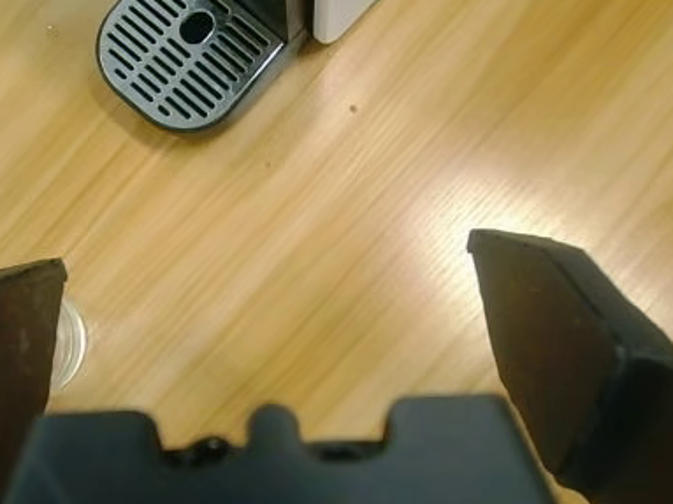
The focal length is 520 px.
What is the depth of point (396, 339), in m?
0.279
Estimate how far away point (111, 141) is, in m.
0.296
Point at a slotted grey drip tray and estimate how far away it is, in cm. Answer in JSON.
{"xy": [183, 51], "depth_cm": 27.1}
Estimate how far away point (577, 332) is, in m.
0.083
